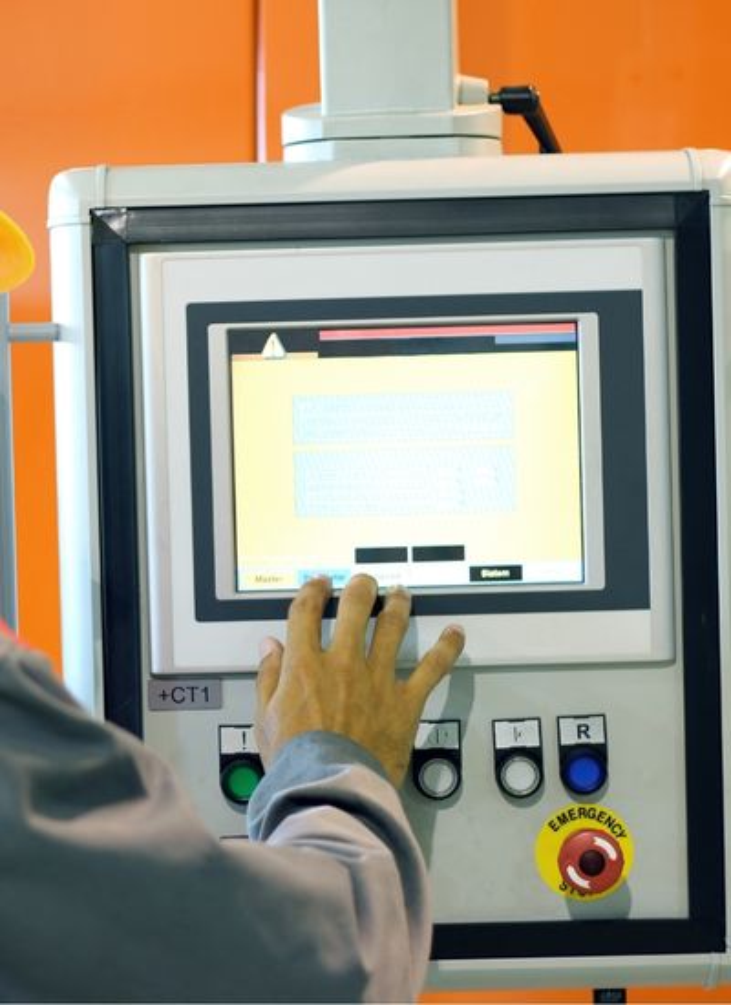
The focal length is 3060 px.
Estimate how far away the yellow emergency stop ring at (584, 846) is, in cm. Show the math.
Opposite edges: (534, 852), (633, 852)
True size ≈ 6.0 cm
Apparent size = 633 − 534 = 99 px
Depth = focal length × true size / apparent size = 3060 × 6.0 / 99 = 185.5 cm
